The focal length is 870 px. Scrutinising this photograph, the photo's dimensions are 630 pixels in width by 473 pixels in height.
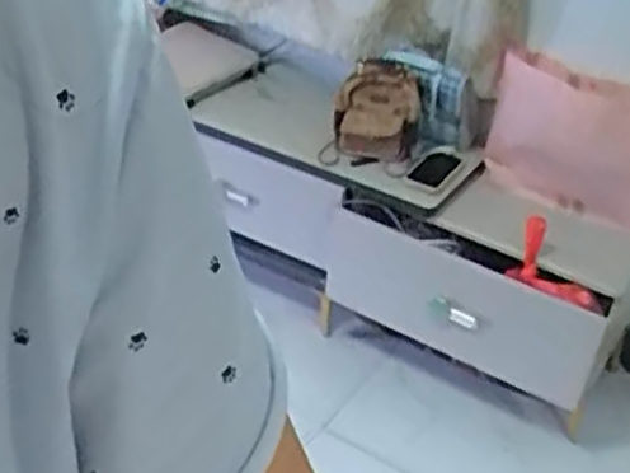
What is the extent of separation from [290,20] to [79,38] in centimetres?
177.1

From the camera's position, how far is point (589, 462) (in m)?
1.805

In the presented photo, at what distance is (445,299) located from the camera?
1.802 meters

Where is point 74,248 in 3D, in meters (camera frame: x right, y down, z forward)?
(-0.063, 0.003, 0.231)

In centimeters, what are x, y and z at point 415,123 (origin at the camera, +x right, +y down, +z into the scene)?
(21.7, -24.1, 186.1)

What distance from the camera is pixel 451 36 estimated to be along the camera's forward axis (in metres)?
1.820

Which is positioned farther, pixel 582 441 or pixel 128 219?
pixel 582 441

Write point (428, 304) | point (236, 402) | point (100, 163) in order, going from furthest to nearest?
point (428, 304)
point (236, 402)
point (100, 163)

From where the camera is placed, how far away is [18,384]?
249 millimetres

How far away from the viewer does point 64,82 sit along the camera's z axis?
223mm

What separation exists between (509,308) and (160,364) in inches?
60.61

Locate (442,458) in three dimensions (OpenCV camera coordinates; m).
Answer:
(0.273, 0.474, 1.852)

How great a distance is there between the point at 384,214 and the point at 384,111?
22.9 centimetres

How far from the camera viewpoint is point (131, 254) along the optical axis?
236 mm

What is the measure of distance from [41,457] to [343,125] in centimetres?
164.7

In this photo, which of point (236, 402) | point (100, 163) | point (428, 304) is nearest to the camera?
point (100, 163)

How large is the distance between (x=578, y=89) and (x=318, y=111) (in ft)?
1.842

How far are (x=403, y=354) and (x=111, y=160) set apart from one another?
1.884 metres

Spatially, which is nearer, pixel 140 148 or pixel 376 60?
pixel 140 148

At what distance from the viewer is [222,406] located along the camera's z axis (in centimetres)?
27.4

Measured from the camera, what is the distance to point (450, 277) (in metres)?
1.787

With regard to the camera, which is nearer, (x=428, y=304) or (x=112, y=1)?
(x=112, y=1)

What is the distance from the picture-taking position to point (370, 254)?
1877 mm
